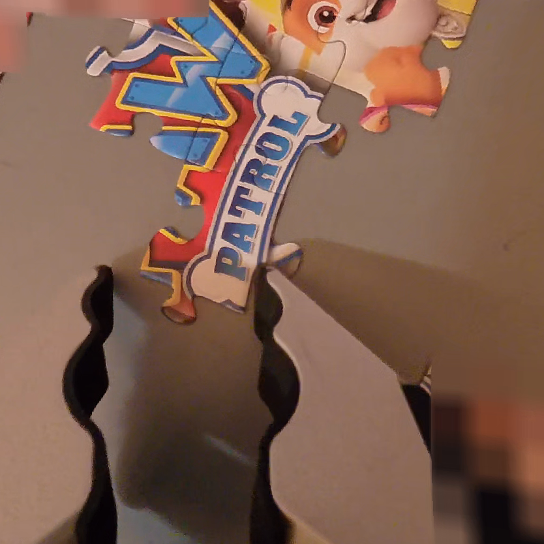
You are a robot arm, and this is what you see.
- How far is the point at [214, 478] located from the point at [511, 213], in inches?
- ~4.6 in
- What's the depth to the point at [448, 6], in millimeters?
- ~189 mm
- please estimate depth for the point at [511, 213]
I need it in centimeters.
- ~17.1 cm
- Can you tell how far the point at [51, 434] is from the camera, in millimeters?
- ~76 mm
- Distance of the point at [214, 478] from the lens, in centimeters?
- ~13.8 cm
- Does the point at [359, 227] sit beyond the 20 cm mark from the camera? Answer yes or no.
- no
